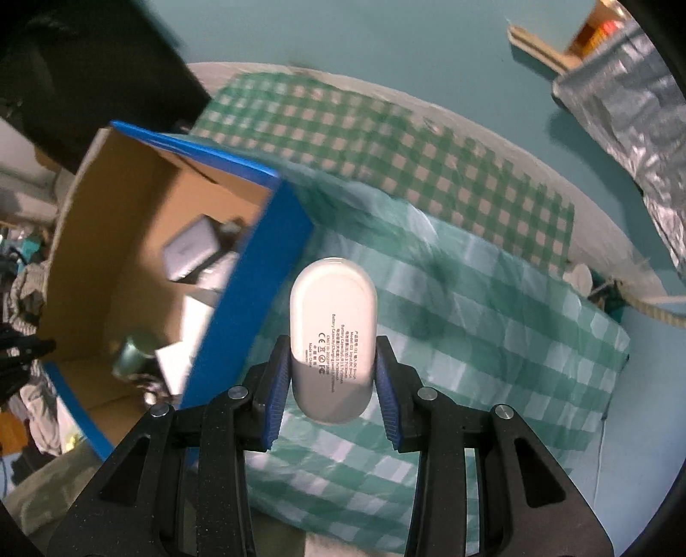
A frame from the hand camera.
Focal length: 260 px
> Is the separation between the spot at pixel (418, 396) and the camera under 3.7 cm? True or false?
false
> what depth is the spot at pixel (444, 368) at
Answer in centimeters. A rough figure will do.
22 cm
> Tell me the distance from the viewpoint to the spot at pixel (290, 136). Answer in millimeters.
638 mm
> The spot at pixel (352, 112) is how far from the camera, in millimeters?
594 mm
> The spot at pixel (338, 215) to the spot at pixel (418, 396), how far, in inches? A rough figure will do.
8 in
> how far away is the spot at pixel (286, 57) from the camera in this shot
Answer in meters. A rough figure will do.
0.56 m
